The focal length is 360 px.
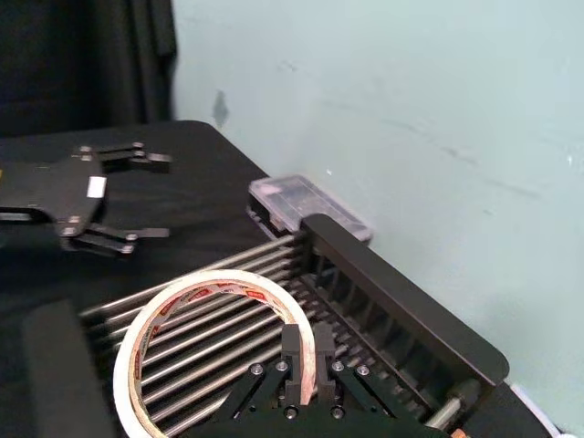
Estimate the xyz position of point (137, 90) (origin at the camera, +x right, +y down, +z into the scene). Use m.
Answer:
(-0.400, -0.341, 0.910)

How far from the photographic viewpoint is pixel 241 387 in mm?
144

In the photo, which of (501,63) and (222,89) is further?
(222,89)

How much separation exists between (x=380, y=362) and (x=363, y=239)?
14.8 cm

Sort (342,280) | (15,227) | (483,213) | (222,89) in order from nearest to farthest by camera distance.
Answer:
(483,213)
(342,280)
(15,227)
(222,89)

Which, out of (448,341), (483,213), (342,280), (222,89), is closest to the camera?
(448,341)

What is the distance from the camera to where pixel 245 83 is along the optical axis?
62.3 centimetres

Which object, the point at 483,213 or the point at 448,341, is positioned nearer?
the point at 448,341

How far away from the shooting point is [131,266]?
0.41 m

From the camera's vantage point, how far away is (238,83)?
0.64 m

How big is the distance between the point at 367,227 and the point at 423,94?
0.16 metres

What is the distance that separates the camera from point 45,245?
41.9 centimetres

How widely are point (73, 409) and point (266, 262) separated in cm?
19.6

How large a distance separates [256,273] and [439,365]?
18.1 centimetres

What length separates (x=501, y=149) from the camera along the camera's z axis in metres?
0.29

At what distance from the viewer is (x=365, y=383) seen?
14.7 centimetres

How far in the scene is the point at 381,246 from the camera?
1.428 feet

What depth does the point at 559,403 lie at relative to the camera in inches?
11.98

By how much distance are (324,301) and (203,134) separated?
0.50m

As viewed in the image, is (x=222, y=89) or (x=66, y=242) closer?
(x=66, y=242)

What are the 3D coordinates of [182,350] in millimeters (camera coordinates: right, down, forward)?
(-99, 113, 318)

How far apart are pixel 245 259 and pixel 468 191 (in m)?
0.21

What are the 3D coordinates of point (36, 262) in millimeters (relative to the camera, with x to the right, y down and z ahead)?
(-286, 42, 396)
